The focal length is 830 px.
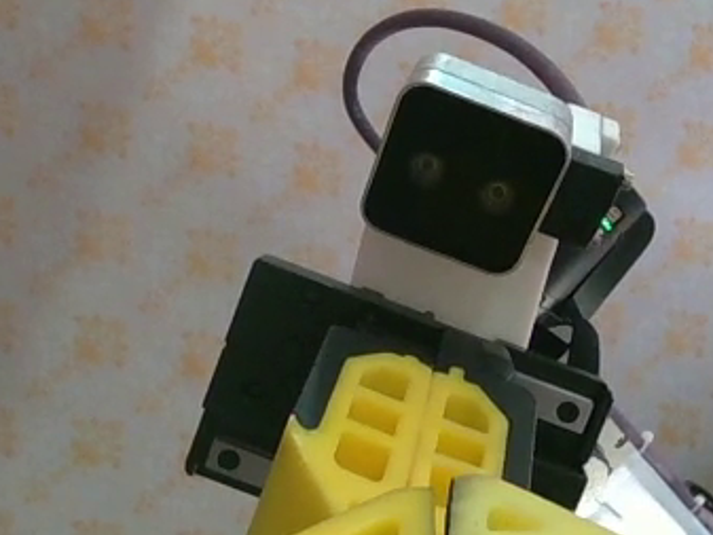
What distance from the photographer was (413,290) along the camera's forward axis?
0.740 feet

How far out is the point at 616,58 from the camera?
763mm

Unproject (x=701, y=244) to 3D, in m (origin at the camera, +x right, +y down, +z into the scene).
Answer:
(0.343, -0.023, 0.796)

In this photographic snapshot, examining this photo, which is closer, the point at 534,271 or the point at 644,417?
the point at 534,271

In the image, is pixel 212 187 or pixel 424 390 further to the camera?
pixel 212 187

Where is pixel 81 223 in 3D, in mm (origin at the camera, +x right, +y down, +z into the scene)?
(-239, -40, 758)

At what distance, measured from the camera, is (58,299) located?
766 millimetres

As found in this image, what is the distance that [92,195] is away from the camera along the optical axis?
755 millimetres

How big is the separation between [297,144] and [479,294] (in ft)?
1.828

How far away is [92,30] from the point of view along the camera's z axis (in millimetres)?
733

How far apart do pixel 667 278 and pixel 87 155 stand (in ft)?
1.819

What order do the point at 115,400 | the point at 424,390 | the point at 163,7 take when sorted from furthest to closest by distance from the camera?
the point at 115,400 → the point at 163,7 → the point at 424,390

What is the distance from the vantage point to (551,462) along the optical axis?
0.733ft

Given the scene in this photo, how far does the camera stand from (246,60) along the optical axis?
0.747m

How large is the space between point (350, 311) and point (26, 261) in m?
0.618

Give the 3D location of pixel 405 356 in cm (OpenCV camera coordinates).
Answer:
(1.2, 2.0, 19.5)

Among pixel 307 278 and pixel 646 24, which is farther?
pixel 646 24

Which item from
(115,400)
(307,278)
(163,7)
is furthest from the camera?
(115,400)

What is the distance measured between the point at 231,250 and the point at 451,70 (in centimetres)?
59.3

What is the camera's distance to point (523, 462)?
17.4cm

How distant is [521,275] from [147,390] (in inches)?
24.30

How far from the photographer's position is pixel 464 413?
0.613ft

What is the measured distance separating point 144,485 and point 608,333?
0.458m
